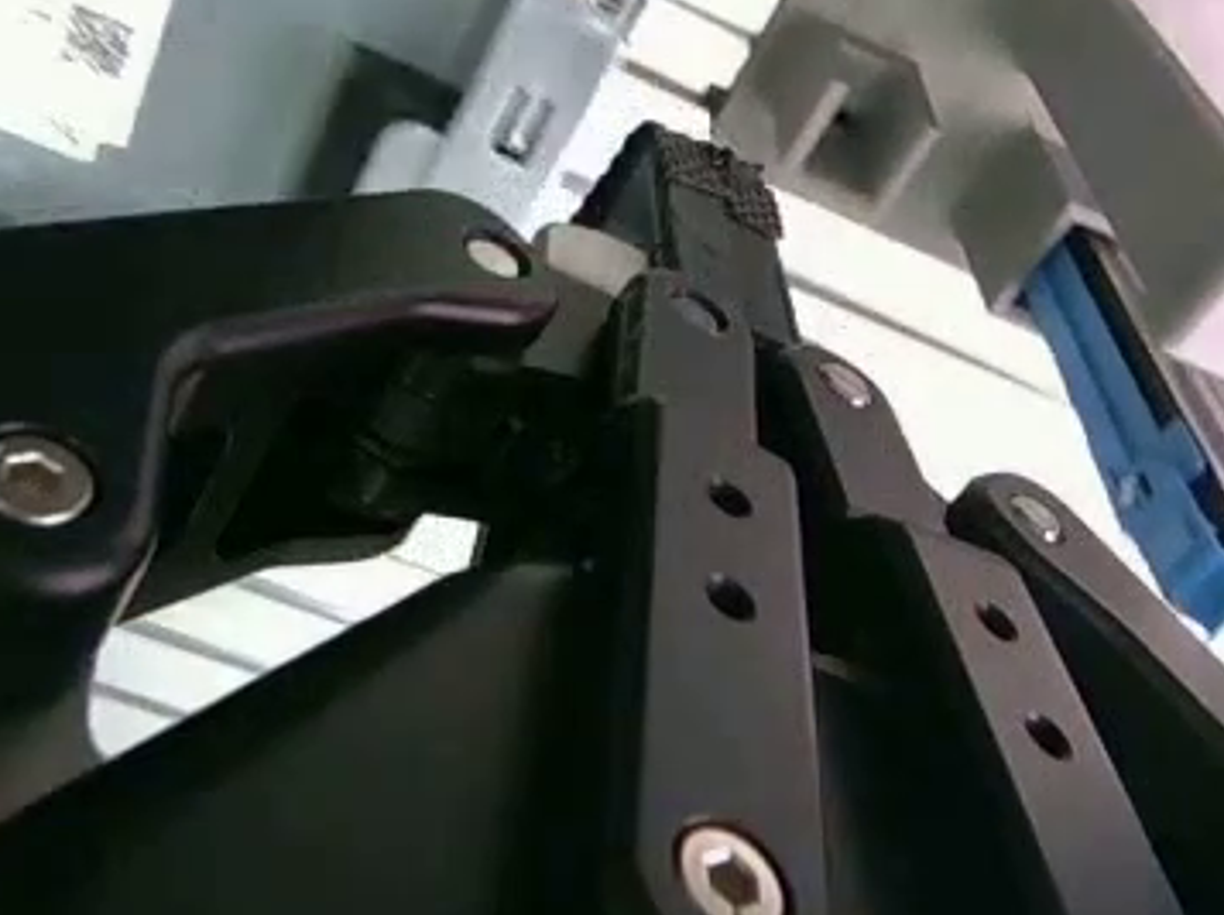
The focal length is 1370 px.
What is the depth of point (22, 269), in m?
0.086
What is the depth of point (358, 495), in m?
0.108
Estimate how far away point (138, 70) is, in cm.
20.6
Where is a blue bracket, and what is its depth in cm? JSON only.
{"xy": [1153, 460], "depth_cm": 27.9}
